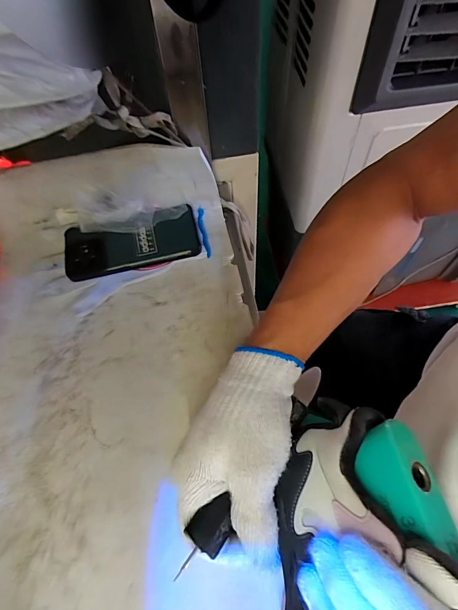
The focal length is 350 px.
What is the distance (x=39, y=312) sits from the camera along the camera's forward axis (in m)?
0.410

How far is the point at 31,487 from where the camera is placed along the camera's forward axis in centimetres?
32.5

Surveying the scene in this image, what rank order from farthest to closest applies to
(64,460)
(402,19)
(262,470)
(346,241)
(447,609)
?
(402,19) → (64,460) → (346,241) → (262,470) → (447,609)

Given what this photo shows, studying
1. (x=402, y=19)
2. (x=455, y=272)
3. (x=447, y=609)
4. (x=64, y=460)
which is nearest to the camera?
(x=447, y=609)

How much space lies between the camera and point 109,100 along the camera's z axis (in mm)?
321

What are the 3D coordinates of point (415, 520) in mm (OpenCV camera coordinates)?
(107, 124, 203)

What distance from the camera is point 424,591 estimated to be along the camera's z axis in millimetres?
183

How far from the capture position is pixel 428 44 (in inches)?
18.79

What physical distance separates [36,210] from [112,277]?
145mm

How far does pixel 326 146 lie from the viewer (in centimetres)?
64.6

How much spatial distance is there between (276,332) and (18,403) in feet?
0.911

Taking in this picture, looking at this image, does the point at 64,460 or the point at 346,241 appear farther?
the point at 64,460

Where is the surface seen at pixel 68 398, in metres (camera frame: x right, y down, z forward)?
(-0.166, 0.096, 0.365)

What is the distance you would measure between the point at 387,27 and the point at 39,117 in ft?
1.438

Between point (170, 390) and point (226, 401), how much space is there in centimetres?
12.5

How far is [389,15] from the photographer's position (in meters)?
0.425

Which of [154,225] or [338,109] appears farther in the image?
[338,109]

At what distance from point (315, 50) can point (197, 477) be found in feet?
1.952

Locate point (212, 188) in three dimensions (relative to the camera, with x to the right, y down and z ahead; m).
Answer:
(-0.022, -0.156, 0.473)

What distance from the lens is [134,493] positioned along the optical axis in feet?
1.052

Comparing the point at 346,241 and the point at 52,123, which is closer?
the point at 52,123

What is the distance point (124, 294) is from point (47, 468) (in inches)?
7.69

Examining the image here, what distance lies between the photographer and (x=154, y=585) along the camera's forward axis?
0.936 ft
